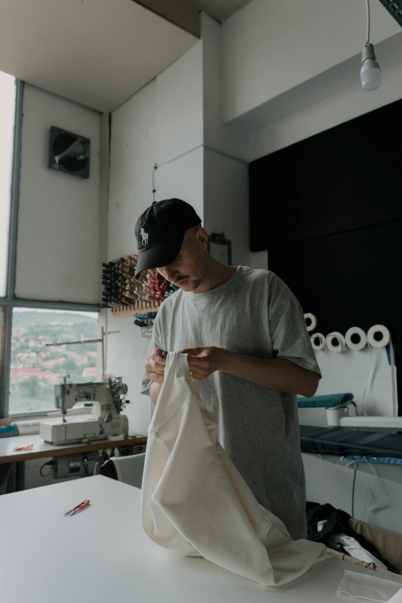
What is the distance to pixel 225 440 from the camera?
4.22 ft

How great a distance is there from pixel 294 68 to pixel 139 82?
5.23 ft

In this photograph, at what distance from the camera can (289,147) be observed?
3.24 m

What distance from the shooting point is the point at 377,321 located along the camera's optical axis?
8.65 feet

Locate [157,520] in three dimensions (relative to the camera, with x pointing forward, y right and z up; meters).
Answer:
(1.01, -0.10, -0.49)

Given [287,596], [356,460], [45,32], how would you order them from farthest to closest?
[45,32]
[356,460]
[287,596]

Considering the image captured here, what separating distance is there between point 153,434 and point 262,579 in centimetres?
37

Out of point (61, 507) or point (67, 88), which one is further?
point (67, 88)

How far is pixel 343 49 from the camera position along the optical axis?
8.78 feet

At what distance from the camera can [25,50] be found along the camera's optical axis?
141 inches

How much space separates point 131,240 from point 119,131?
1.13 m

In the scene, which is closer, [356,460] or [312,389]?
[312,389]

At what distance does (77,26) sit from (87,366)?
2776 millimetres

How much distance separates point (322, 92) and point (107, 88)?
2053 millimetres

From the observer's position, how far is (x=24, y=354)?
12.6 feet

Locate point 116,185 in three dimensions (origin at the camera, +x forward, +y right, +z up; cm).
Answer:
(429, -80, 109)

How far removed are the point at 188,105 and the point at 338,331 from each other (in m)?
2.02

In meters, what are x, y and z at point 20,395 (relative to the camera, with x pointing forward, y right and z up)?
(3.79, -1.52, -0.79)

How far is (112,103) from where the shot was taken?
14.2 ft

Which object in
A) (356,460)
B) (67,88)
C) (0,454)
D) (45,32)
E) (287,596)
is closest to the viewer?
(287,596)

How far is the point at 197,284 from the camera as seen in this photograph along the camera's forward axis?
1439mm

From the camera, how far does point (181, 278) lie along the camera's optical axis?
143 cm

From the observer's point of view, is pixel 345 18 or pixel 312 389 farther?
pixel 345 18
